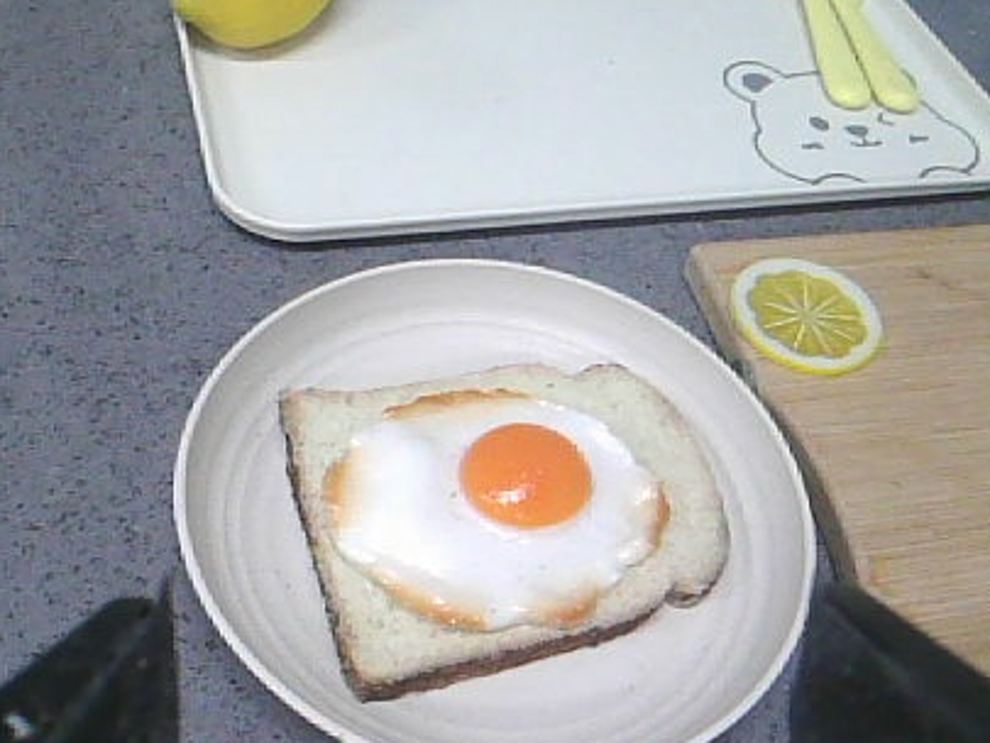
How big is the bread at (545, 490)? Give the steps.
Actual size ≈ 13.4 cm
Edges: (311, 552), (699, 450)
Apparent size = sqrt((699 - 311)^2 + (552 - 450)^2) = 401 px
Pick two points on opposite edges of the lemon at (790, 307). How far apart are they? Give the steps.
Actual size ≈ 5.9 cm
Edges: (737, 281), (875, 350)
Apparent size = sqrt((875 - 737)^2 + (350 - 281)^2) = 154 px
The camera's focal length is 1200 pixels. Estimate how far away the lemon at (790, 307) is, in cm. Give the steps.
Depth = focal length * actual size / apparent size = 1200 * 5.9 / 154 = 46.0 cm
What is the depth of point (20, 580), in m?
0.35
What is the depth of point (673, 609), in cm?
38.0
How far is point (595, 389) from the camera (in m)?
0.41
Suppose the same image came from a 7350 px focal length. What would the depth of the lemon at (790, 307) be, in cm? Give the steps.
Depth = focal length * actual size / apparent size = 7350 * 5.9 / 154 = 281.6 cm
